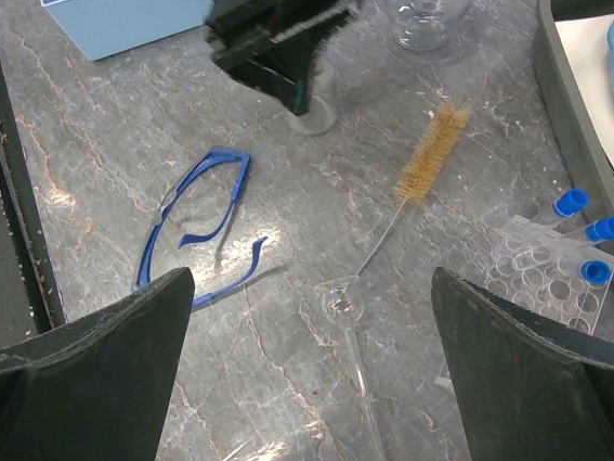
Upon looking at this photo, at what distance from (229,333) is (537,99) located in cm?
33.1

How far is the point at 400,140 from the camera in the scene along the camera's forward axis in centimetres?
36.5

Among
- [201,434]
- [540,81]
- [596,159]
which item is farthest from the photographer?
[540,81]

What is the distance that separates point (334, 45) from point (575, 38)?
0.206 m

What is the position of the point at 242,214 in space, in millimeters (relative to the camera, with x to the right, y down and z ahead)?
(-54, -14, 357)

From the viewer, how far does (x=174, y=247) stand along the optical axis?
353 millimetres

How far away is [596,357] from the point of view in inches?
2.88

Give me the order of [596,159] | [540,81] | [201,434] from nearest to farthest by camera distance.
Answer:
[596,159] → [201,434] → [540,81]

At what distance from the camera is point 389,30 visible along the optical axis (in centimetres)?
40.1

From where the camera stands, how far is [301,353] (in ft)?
1.046

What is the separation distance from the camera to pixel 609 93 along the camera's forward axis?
0.322 meters

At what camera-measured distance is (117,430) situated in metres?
0.096

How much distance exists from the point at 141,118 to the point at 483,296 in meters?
0.367

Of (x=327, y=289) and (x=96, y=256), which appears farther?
(x=96, y=256)

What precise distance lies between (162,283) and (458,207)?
273 millimetres

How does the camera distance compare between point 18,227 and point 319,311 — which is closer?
point 319,311

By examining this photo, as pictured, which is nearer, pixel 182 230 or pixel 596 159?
pixel 596 159

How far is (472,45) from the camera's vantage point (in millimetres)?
389

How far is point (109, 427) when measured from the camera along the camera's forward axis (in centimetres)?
9.3

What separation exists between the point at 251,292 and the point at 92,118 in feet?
0.751

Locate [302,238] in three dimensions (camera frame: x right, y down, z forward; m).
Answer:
(-0.003, 0.006, 0.346)

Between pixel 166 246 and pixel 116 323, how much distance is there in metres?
0.266

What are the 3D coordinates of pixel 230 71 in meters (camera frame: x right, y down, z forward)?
(-0.049, -0.101, 0.269)
